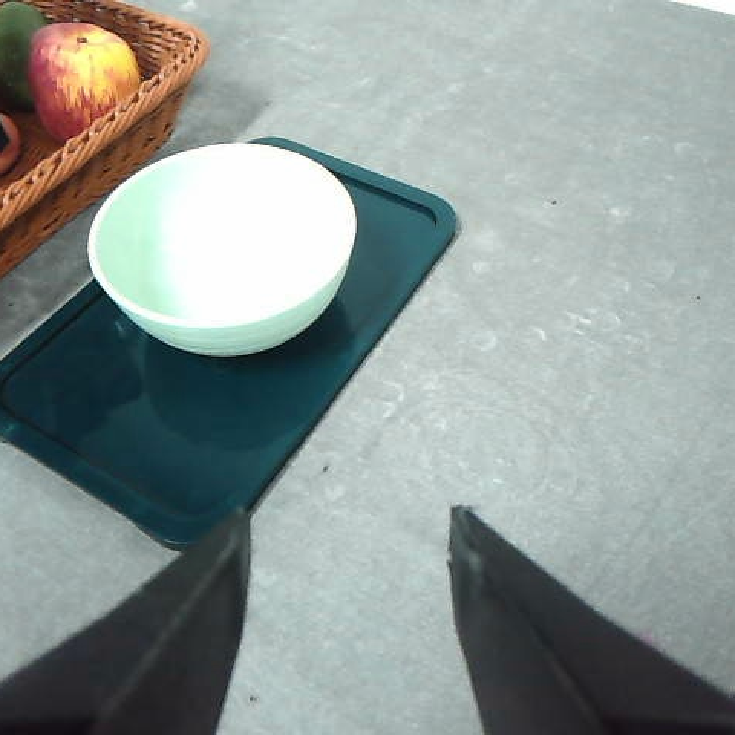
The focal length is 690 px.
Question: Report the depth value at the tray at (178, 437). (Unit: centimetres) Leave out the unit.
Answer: 34.7

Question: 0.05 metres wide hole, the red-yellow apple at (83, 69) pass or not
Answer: no

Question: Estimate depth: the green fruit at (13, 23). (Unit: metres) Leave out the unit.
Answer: 0.468

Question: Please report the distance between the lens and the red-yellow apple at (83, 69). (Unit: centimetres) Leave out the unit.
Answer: 41.8

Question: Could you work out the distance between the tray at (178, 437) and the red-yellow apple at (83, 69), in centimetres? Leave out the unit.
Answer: 23.7

